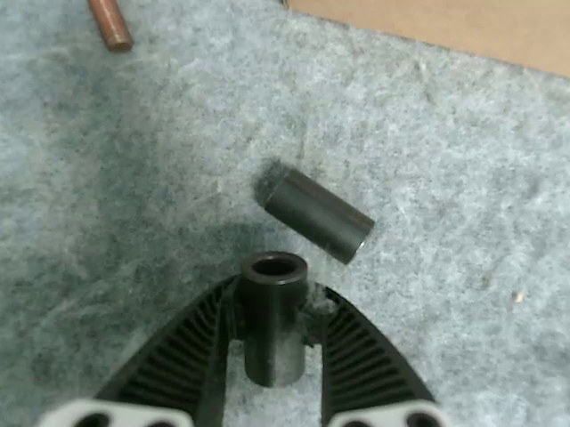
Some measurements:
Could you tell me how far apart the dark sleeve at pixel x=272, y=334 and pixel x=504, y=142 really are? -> A straight line from the dark sleeve at pixel x=272, y=334 to pixel x=504, y=142 would be 11.3 centimetres long.
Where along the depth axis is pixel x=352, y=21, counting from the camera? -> The range from the camera to pixel x=352, y=21 is 15.8 centimetres.
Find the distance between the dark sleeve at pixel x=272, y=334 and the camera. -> The dark sleeve at pixel x=272, y=334 appears at a camera distance of 10.5 centimetres.
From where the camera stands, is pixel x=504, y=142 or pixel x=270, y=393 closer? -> Comparing pixel x=504, y=142 and pixel x=270, y=393, the smaller distance from the camera belongs to pixel x=270, y=393.
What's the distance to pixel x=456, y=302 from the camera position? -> The camera is separated from pixel x=456, y=302 by 13.5 centimetres.
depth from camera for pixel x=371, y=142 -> In this image, the depth of pixel x=371, y=142 is roughly 14.8 centimetres.
